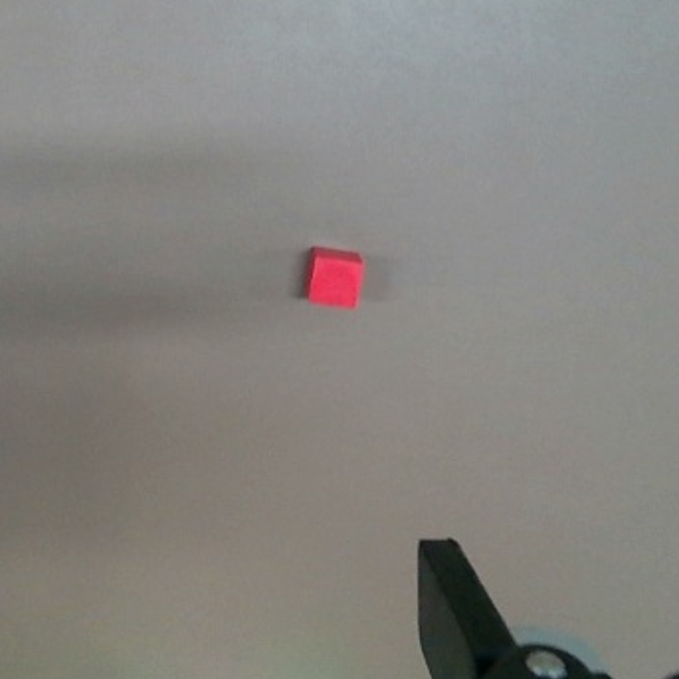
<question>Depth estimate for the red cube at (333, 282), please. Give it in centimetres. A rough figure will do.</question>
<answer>Roughly 56 cm</answer>
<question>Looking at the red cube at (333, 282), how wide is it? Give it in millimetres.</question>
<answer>Roughly 38 mm</answer>
